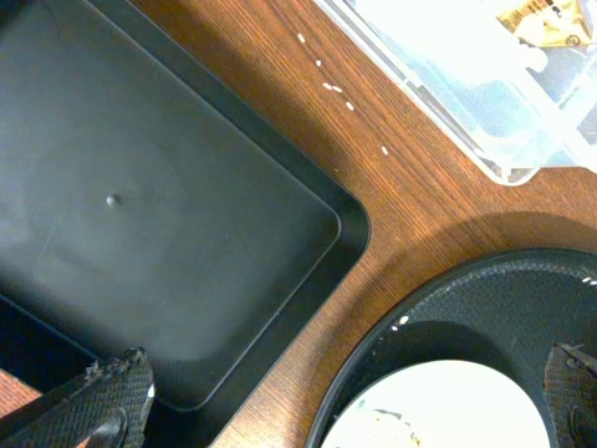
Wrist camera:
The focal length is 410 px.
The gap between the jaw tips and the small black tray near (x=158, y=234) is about 0.201 meters.
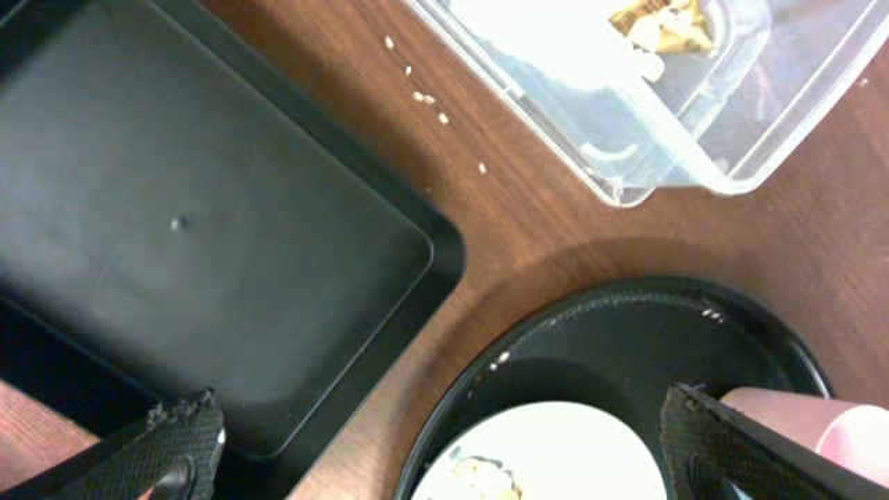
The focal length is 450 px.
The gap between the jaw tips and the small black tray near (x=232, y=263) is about 0.200 meters.
